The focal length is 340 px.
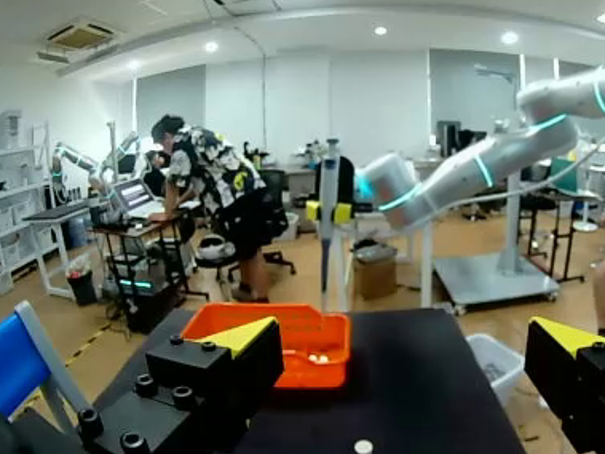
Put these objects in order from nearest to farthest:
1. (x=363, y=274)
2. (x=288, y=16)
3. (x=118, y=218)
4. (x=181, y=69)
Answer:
1. (x=118, y=218)
2. (x=363, y=274)
3. (x=288, y=16)
4. (x=181, y=69)

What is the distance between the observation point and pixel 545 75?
14.094 feet

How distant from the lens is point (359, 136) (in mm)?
5063

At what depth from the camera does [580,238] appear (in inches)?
108.51

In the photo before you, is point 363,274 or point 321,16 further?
point 321,16

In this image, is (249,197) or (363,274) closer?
(249,197)

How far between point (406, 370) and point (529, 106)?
55.3 centimetres

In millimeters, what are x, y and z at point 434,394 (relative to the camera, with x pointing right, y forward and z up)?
(191, 463, -271)

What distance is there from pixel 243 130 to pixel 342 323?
513.9 centimetres

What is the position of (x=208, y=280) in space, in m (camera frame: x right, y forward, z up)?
(-0.857, 2.934, -0.475)

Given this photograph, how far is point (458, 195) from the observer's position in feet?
2.16

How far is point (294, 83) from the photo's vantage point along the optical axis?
16.453 ft

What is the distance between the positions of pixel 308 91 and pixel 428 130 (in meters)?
2.00

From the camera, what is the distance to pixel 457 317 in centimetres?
194.1

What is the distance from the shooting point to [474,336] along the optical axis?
1303mm

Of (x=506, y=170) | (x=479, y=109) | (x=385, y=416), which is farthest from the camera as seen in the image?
(x=479, y=109)

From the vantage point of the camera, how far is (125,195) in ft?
7.02

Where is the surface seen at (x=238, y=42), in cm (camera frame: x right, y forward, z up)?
(-103.2, 416.8, 246.7)

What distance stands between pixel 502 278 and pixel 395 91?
3691 millimetres

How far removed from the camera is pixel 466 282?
216.4cm

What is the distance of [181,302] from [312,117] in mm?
3586

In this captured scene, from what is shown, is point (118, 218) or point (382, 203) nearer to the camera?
point (382, 203)

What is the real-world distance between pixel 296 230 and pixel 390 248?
5.400 ft
